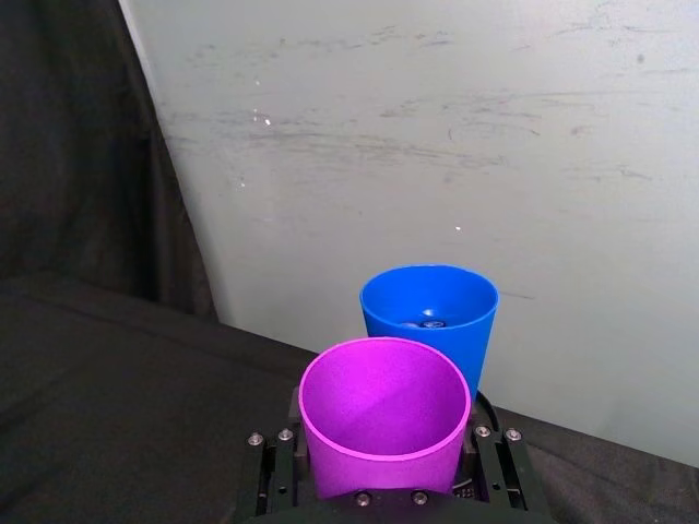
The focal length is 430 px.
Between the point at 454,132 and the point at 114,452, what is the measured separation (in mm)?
496

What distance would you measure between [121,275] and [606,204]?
0.784 m

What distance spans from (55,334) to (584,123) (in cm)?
65.9

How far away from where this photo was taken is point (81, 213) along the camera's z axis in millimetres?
718

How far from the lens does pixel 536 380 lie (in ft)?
2.098

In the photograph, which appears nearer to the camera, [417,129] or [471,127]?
[471,127]

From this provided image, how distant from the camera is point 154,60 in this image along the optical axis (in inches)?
30.09

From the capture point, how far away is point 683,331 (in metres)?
0.503

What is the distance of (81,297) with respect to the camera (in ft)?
1.951

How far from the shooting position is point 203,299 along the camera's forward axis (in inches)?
35.70

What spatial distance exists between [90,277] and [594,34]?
2.665ft

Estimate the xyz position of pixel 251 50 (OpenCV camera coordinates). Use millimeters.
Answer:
(-147, -322, 649)

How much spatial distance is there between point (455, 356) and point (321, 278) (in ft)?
2.018

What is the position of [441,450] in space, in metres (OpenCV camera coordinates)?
(0.025, 0.050, 0.114)

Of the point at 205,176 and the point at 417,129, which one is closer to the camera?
the point at 417,129

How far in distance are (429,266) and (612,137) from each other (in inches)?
14.01

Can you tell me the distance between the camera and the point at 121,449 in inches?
13.96

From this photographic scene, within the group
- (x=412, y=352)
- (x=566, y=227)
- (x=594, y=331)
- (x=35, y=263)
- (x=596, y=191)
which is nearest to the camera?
(x=412, y=352)

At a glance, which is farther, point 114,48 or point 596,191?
point 114,48

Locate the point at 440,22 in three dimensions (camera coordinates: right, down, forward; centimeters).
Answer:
(10.7, -27.9, 49.5)

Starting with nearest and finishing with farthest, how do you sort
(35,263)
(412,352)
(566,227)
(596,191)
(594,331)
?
(412,352) → (596,191) → (566,227) → (594,331) → (35,263)

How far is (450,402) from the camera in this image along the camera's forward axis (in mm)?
144

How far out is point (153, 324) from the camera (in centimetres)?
51.8
